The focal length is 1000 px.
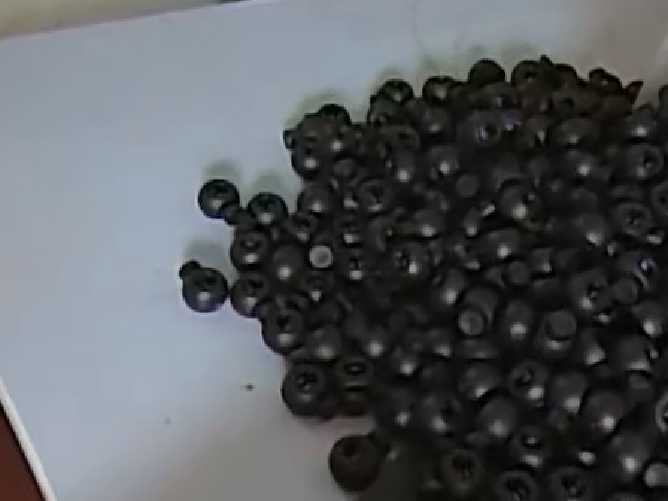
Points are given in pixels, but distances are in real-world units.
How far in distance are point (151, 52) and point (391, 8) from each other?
0.143m

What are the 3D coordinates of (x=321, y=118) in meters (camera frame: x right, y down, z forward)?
(-0.006, -0.061, 0.460)

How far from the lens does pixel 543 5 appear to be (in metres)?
0.586

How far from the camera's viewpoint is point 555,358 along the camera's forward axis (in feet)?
1.151

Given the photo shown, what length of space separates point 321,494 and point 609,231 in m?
0.144

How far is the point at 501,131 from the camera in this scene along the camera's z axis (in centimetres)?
44.7

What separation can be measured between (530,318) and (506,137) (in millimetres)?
114

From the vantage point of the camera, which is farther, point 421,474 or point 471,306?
point 471,306

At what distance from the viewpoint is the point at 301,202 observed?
1.421 feet

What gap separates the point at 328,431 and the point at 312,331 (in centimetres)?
3.9

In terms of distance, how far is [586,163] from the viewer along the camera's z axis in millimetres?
411

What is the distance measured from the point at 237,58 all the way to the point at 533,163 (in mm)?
183

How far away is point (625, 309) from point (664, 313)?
0.62 inches

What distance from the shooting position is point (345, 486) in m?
0.344

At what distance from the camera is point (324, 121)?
460 mm

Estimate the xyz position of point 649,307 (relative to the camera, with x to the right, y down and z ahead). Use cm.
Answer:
(11.5, 2.1, 36.2)

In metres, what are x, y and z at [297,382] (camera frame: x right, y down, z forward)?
(-0.013, 0.048, 0.368)

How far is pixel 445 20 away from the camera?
573 mm

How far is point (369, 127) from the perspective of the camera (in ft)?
1.522
